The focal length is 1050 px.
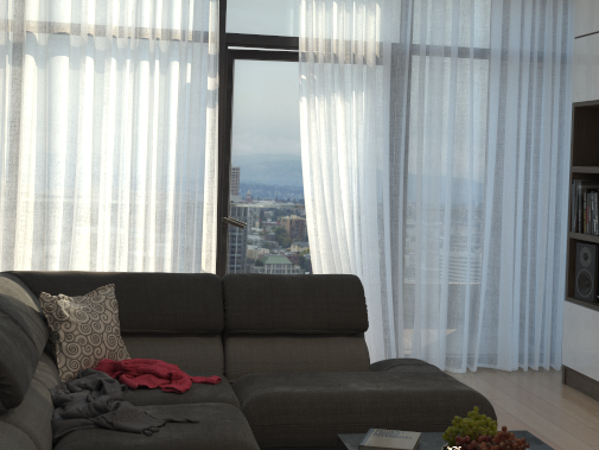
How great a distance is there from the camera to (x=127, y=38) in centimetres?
614

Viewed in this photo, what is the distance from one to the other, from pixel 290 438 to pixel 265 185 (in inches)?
117

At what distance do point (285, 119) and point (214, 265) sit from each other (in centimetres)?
110

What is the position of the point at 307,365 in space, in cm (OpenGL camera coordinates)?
(4, -61, -463)

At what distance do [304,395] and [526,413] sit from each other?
1.97 meters

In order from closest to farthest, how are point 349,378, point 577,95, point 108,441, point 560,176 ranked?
point 108,441
point 349,378
point 577,95
point 560,176

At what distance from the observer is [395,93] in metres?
6.39

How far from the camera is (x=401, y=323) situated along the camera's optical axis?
21.2ft

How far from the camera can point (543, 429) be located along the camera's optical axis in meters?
5.23

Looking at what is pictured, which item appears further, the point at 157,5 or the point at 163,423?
the point at 157,5

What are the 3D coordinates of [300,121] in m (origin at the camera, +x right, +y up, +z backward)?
(0.01, 0.62, -6.30)

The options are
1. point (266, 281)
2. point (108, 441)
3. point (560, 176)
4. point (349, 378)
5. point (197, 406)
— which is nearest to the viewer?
point (108, 441)

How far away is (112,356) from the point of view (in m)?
4.37

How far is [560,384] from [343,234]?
1598 millimetres

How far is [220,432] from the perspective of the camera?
340 cm

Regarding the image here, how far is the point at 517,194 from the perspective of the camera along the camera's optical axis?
658 cm

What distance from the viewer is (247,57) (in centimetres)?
665

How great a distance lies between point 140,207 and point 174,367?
2270 mm

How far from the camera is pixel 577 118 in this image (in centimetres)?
623

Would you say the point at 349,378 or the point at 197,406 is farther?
the point at 349,378

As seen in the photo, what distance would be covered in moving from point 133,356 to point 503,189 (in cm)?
295

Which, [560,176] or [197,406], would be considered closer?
[197,406]

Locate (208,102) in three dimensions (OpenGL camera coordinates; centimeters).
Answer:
(-54, 72, -621)
